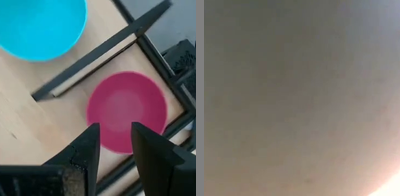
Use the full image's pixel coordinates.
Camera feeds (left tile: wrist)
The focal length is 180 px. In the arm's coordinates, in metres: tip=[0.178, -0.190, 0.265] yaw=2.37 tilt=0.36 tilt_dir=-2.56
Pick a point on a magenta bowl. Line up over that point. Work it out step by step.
Magenta bowl: at (127, 110)
Where the gripper would land: (93, 107)
Gap right in the image ≈ 0.068 m
Gap up in the image ≈ -0.007 m
Image right, in the arm's axes = (cos(yaw), sin(yaw)) = (cos(2.37), sin(2.37)) = (-0.717, 0.697)
Image up, in the arm's axes = (-sin(yaw), cos(yaw)) = (-0.697, -0.717)
Move = gap right · image right + gap up · image up = 0.068 · (-0.717, 0.697) + (-0.007) · (-0.697, -0.717) = (-0.044, 0.052) m
New position = tip + move = (0.178, -0.190) + (-0.044, 0.052) = (0.134, -0.138) m
Length of the move = √((-0.044)² + 0.052²) = 0.068 m
Lined up before the move (within 0.02 m)? 0.068 ≥ 0.02, so no
